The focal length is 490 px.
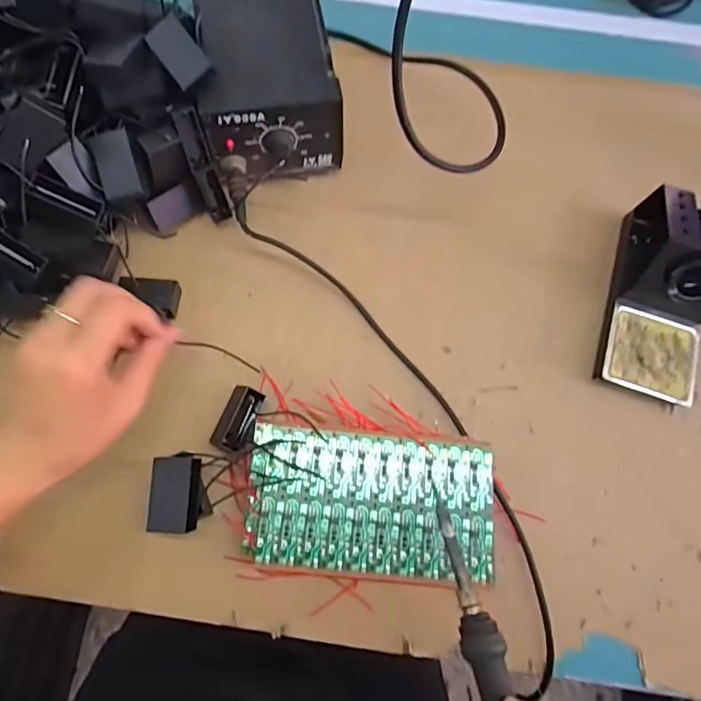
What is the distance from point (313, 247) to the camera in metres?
0.44

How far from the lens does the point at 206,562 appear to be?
14.32 inches

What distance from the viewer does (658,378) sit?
404 mm

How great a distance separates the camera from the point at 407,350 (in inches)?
16.32

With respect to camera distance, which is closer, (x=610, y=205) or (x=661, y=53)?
(x=610, y=205)

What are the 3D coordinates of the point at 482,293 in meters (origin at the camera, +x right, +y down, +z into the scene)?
(0.113, -0.050, 0.431)

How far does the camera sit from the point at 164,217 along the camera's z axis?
0.40m

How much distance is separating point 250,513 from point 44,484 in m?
0.13

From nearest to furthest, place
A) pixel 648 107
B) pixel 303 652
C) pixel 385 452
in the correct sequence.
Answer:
pixel 385 452
pixel 303 652
pixel 648 107

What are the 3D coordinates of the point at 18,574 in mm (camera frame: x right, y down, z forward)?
(-233, 157, 343)

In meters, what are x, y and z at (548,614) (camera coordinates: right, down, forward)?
(0.135, 0.181, 0.359)

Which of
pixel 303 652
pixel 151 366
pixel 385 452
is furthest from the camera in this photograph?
pixel 303 652

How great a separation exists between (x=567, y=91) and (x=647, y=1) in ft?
0.40

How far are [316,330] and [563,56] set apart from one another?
16.27 inches

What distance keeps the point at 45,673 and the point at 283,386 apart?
807mm

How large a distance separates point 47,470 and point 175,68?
0.29 m

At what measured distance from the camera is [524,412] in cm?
41.0

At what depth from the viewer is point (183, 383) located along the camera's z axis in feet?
1.31

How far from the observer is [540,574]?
0.37 m

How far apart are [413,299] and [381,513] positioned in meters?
0.18

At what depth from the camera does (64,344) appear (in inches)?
10.83

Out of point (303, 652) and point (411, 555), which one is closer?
point (411, 555)

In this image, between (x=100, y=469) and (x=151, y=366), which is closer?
(x=151, y=366)
